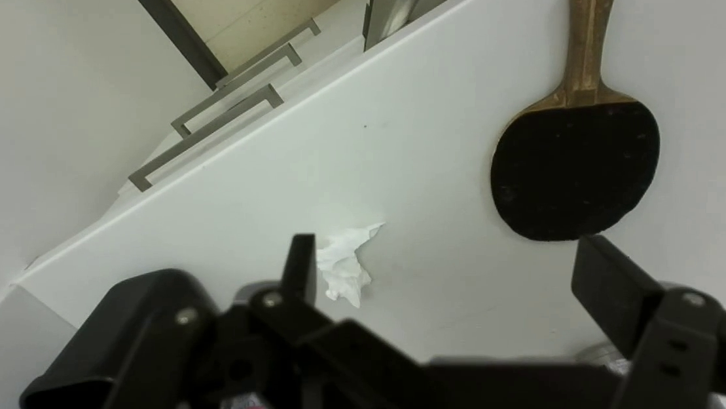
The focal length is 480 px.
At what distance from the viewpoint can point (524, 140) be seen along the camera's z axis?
17.88 inches

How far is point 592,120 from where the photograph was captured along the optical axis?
17.29 inches

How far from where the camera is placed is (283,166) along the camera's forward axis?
1.555ft

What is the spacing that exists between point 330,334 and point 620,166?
0.454 metres

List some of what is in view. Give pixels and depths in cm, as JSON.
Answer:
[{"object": "counter", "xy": [428, 170], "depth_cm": 47.6}]

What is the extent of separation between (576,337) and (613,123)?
0.294m

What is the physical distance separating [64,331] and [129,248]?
173 mm

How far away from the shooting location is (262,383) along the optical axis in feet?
0.376

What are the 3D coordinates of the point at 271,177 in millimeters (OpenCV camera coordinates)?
(-92, -27, 480)

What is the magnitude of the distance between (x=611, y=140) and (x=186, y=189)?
0.416 m

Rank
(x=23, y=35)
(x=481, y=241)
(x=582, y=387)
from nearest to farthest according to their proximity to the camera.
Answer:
(x=582, y=387) → (x=481, y=241) → (x=23, y=35)

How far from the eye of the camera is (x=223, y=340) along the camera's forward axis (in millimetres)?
109

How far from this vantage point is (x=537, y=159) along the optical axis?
0.465 meters

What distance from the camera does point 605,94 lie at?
16.75 inches

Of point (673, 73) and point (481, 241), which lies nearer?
point (673, 73)

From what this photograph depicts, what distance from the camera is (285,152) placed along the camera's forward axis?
465mm

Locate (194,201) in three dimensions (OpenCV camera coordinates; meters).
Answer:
(-0.176, -0.003, 0.498)

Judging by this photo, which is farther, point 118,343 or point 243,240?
point 243,240
